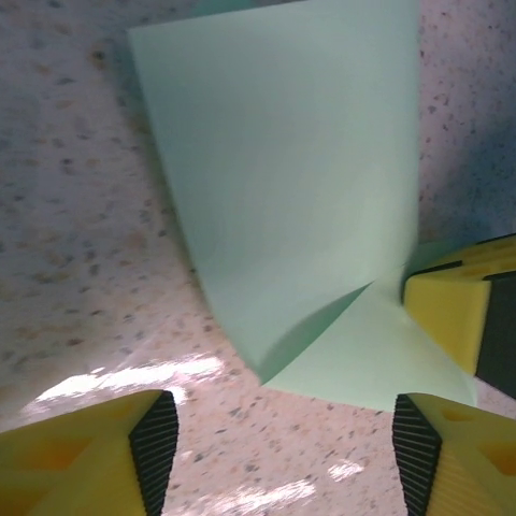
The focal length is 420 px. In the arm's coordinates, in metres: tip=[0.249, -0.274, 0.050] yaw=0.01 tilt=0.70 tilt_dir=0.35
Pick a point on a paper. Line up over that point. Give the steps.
Paper: pixel (283, 106)
Spot straight below the gripper: (200, 345)
Gap right in the picture: about 0.030 m
Gap up in the picture: about 0.069 m
Picture right, in the arm's axes = (cos(yaw), sin(yaw)) = (cos(0.01), sin(0.01)) = (1.000, 0.010)
Picture up, in the arm's axes = (-sin(yaw), cos(yaw)) = (-0.010, 1.000)
Move = gap right * picture right + gap up * picture up = 0.030 * (1.000, 0.010) + 0.069 * (-0.010, 1.000) = (0.029, 0.069) m
Goal = tip + move = (0.249, -0.274) + (0.029, 0.069) = (0.278, -0.205) m
Distance to move = sqrt(0.029^2 + 0.069^2) = 0.075 m
Lined up before the move (within 0.02 m)? 0.075 >= 0.02, so no
